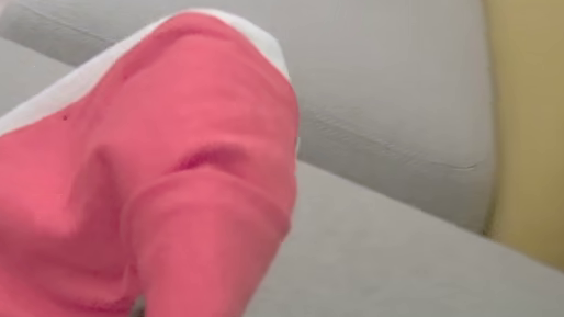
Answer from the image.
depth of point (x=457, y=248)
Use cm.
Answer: 33.5
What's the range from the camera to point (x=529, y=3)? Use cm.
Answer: 91.1
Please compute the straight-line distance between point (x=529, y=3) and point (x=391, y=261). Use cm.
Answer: 73.5
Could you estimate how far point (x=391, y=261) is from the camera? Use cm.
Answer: 29.4
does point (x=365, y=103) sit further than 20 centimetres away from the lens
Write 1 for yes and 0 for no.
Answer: 1
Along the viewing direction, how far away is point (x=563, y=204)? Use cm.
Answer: 49.9
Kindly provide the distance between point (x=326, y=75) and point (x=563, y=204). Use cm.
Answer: 23.6
